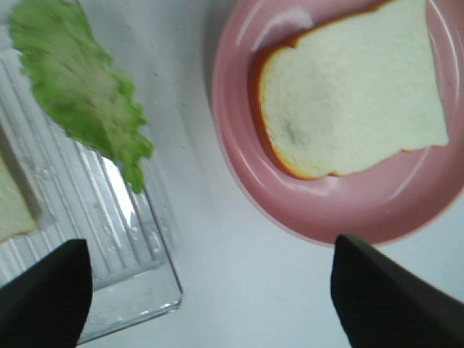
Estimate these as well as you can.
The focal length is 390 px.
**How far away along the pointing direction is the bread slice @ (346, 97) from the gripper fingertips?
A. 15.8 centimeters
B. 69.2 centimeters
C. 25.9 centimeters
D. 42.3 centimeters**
A

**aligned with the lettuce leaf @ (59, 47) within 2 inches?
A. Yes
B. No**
B

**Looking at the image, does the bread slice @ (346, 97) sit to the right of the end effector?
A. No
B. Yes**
B

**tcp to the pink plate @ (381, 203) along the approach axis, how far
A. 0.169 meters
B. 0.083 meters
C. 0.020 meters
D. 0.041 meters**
A

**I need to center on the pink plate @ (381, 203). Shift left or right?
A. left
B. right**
B

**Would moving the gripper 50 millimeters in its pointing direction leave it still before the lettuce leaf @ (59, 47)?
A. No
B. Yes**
B

